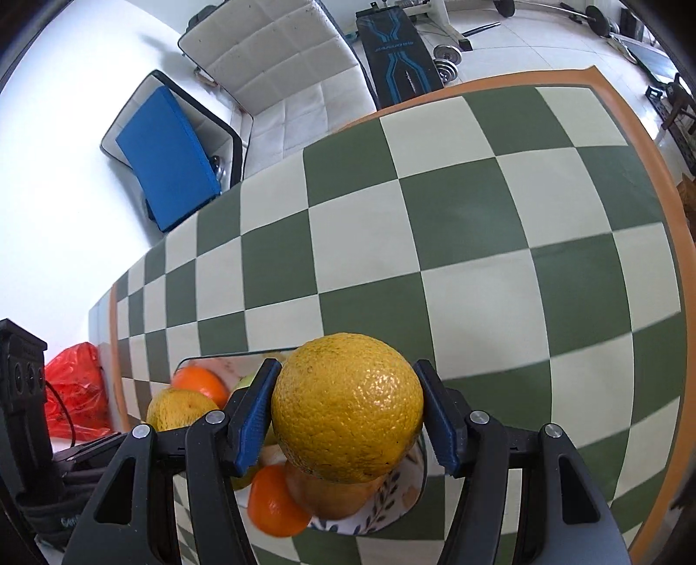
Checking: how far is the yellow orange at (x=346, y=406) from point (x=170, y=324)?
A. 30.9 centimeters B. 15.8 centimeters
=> A. 30.9 centimeters
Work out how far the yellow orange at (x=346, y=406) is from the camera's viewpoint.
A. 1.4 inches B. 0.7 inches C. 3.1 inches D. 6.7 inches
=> C. 3.1 inches
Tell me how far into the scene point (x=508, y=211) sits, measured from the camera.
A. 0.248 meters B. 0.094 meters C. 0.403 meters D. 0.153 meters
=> D. 0.153 meters
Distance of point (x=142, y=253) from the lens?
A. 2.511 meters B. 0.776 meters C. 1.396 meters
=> B. 0.776 meters
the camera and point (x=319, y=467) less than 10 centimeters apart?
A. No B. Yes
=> B. Yes
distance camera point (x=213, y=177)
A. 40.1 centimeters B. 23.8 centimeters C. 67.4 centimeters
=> C. 67.4 centimeters
